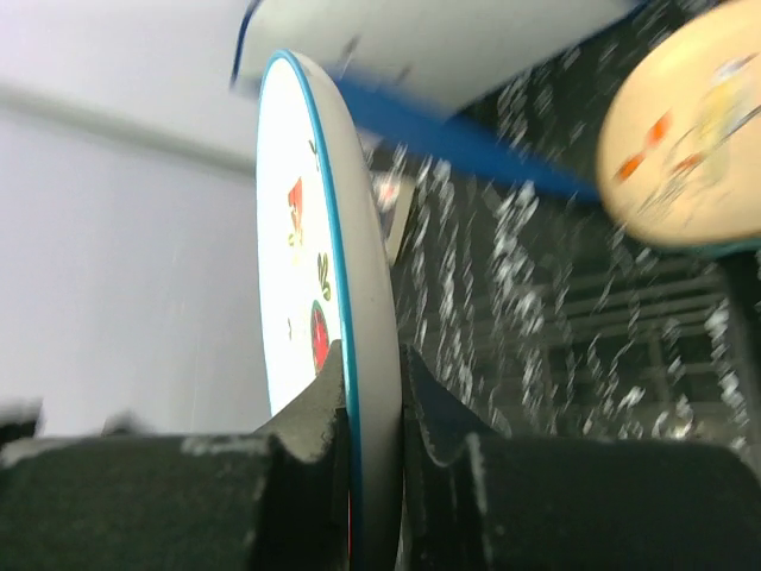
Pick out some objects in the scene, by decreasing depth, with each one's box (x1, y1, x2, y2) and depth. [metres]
1. dark dish rack: [371, 0, 761, 473]; 0.515 m
2. beige plate: [598, 0, 761, 247]; 0.398 m

